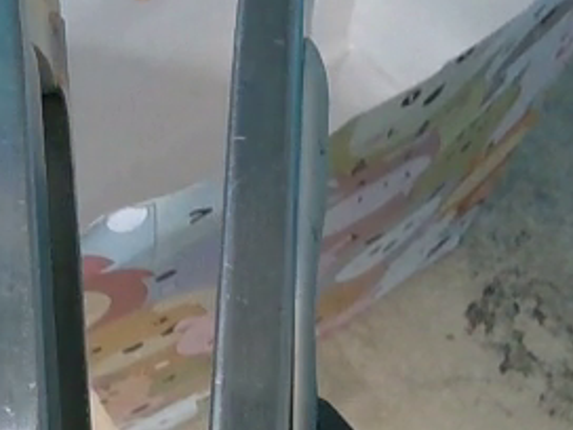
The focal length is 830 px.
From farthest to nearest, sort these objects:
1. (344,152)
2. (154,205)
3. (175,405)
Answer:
(175,405), (344,152), (154,205)

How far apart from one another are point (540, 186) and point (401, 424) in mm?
160

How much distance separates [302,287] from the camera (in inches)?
3.17

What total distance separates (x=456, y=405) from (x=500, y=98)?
0.724 feet

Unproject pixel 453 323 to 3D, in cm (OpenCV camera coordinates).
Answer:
(8.6, 5.6, 46.1)

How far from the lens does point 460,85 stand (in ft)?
0.74

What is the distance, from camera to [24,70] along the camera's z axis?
0.09 m

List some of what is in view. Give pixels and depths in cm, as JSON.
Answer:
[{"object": "tong blades", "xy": [5, 188], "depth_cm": 8.6}]

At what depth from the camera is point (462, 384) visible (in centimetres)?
44.8

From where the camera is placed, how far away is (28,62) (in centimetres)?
9.2

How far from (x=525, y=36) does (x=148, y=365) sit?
157 mm

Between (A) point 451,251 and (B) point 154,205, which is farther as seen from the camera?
(A) point 451,251

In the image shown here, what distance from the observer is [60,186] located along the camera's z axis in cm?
9.5

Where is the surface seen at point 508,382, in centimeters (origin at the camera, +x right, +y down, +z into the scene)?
(11.0, 8.4, 45.0)

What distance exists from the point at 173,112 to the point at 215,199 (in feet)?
1.03

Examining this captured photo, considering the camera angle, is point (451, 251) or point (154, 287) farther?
point (451, 251)

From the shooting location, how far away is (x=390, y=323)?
457mm

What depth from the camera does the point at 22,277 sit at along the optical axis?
83mm
